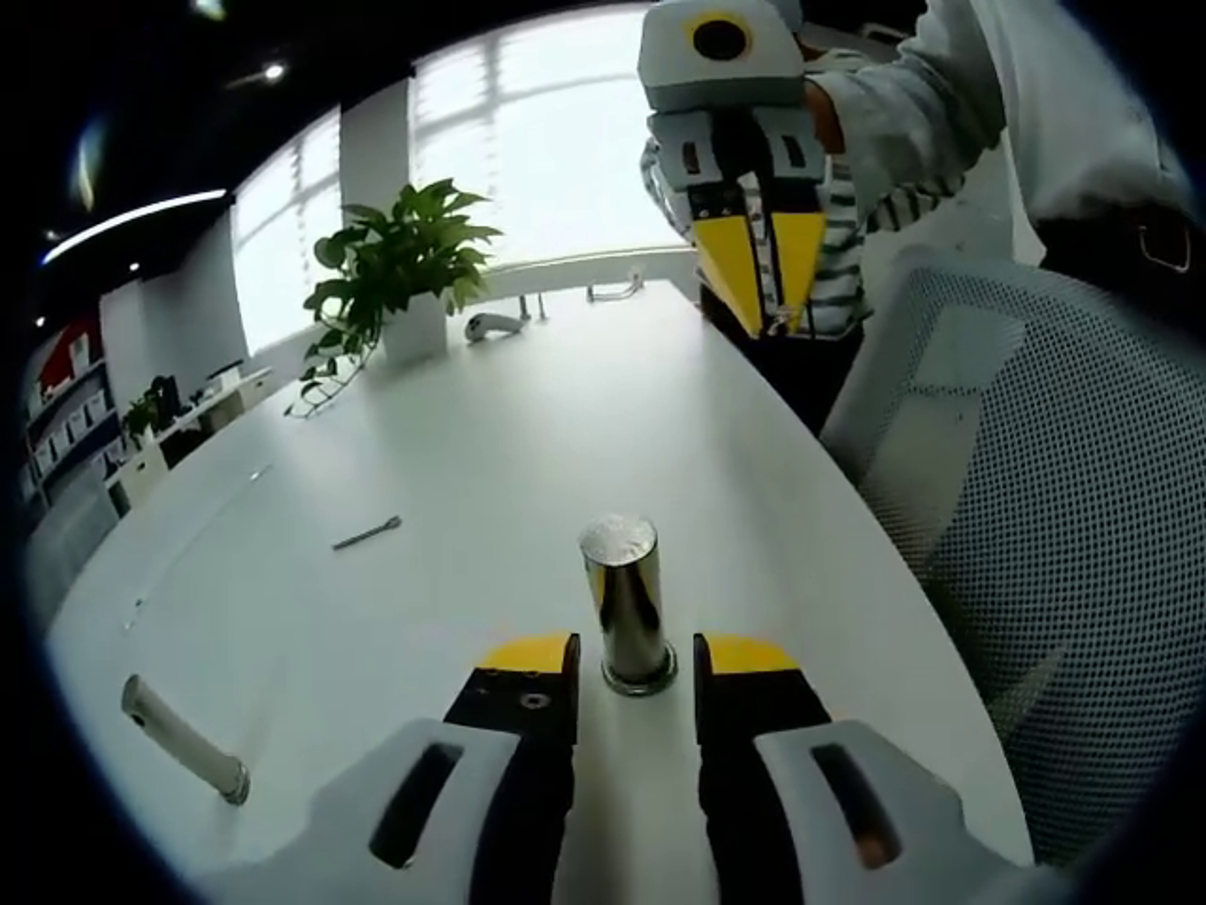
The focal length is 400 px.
> Determine the physical width of the short upright metal pin at [626, 598]. [mm] Roughly is fine.
18 millimeters
> Which is closer: the potted plant at [394, 266], the loose cotter pin at [366, 534]?
The loose cotter pin
